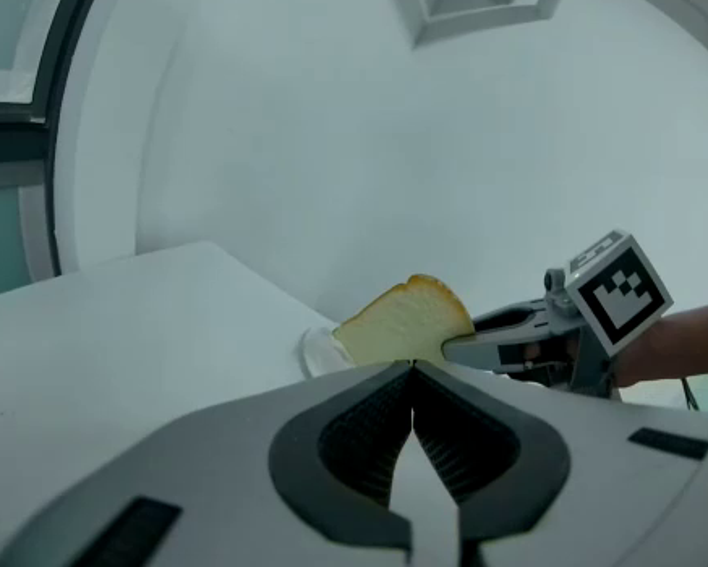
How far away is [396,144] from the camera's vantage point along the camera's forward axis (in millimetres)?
909

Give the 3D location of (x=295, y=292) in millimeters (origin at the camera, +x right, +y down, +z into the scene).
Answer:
(-260, 42, 1117)

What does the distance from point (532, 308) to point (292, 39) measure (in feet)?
2.184

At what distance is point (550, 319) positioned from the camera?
177mm

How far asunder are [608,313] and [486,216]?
87.2cm

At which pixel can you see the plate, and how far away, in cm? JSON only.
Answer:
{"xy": [318, 349], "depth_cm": 37.1}

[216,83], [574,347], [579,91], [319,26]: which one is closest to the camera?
[574,347]

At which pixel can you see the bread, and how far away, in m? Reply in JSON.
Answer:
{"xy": [402, 319], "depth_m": 0.240}

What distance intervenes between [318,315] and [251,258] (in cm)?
39.6

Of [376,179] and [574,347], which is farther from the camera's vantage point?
[376,179]

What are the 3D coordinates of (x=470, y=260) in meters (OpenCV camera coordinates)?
(0.492, -0.090, 0.956)

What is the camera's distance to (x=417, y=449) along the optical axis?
28.4 centimetres

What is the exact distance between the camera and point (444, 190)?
0.897 meters

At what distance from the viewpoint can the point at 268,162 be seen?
574 mm

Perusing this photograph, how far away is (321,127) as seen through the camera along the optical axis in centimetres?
65.0

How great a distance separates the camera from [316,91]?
537 millimetres

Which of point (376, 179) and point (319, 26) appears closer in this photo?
point (319, 26)

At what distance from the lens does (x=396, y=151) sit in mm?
920

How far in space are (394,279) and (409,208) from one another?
1.108 feet
